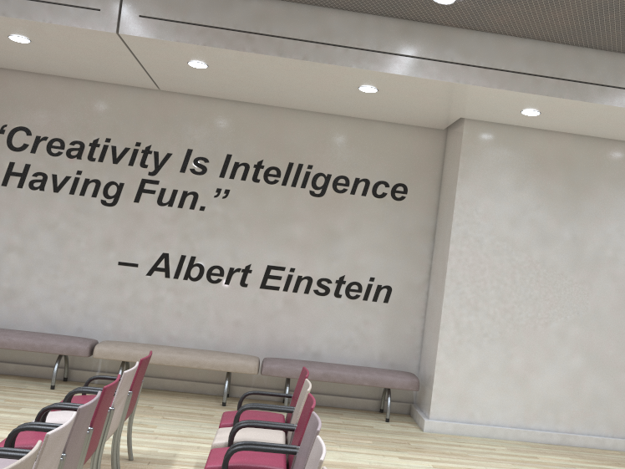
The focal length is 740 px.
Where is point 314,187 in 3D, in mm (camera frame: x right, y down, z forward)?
(28, -566, 8990)

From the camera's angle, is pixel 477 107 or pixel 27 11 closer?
pixel 27 11

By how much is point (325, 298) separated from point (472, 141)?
2.55m

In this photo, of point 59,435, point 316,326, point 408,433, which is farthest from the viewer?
point 316,326

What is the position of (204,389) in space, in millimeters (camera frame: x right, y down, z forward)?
(-1276, 1839, 8830)

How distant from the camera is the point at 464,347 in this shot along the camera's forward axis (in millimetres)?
8185

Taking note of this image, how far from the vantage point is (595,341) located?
325 inches

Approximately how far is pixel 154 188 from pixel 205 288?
1.33 m

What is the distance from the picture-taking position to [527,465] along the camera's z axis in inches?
281

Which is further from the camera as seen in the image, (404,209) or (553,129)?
(404,209)

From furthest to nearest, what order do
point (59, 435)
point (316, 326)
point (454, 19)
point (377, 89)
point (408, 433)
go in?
point (316, 326) > point (408, 433) > point (377, 89) > point (454, 19) > point (59, 435)

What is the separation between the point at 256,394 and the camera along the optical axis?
6030 mm

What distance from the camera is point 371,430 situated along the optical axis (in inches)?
312

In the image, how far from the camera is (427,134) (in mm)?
9066

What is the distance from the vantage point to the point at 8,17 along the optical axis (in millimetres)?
6519

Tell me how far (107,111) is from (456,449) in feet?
18.0

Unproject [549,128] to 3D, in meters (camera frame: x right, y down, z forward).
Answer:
(2.63, -1.18, 8.11)

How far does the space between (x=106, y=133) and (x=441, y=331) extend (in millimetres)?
4529

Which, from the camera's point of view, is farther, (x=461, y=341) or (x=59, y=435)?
(x=461, y=341)

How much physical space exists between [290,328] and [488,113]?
343 cm

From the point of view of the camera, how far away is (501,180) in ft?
27.0

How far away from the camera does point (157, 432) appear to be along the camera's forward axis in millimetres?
6906

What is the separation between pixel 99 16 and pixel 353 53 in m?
2.22
